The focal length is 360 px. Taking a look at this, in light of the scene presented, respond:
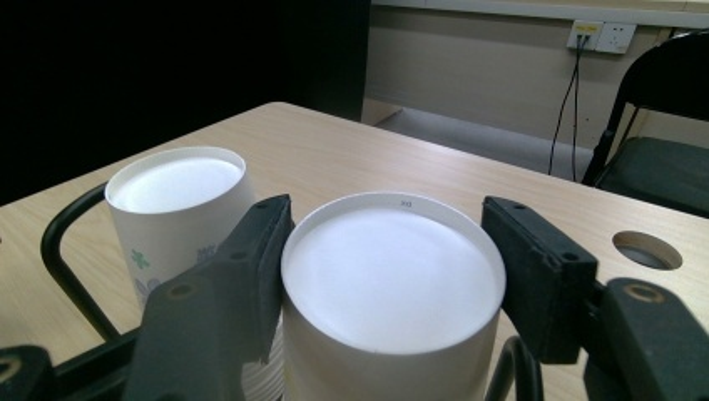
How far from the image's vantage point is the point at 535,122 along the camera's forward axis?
1.410 m

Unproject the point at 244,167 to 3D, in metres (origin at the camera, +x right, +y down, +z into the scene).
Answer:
(-0.045, -0.013, 0.149)

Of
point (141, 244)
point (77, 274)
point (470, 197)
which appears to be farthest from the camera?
point (470, 197)

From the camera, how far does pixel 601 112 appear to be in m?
1.267

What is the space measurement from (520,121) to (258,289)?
5.145 ft

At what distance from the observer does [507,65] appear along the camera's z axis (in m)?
1.373

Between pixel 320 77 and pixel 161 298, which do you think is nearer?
pixel 161 298

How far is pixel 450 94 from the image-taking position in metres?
1.562

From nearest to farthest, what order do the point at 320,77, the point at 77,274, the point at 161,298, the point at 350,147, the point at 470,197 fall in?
the point at 161,298 < the point at 77,274 < the point at 470,197 < the point at 350,147 < the point at 320,77

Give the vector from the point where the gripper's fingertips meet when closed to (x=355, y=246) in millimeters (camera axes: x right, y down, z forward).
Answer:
(-8, 5, -23)

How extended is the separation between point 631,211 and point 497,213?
359 mm

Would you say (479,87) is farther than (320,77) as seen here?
Yes

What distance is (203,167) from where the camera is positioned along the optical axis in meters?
0.150

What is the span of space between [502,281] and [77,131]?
3.572 ft

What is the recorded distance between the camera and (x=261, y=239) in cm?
7.7

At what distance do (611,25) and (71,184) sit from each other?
4.733 ft

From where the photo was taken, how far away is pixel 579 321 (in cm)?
7.2

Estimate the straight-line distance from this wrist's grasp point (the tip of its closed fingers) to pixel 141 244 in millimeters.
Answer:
87

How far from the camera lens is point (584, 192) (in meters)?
0.388

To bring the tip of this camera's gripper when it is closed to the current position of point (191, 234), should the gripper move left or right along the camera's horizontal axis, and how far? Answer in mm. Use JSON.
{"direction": "left", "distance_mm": 67}

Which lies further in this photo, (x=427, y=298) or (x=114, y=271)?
(x=114, y=271)

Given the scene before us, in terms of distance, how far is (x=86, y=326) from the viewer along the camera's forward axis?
10.13 inches

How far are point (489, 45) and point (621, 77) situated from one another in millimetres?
453

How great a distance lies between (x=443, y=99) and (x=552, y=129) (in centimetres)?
45.5

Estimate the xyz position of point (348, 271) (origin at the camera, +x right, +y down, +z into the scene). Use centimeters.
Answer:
(-0.1, 1.6, 8.3)

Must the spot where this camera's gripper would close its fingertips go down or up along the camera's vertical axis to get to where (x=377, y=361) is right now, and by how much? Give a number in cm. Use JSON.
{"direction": "down", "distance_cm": 2.3}

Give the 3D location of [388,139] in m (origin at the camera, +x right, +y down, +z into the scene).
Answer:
(0.048, -0.084, 0.503)
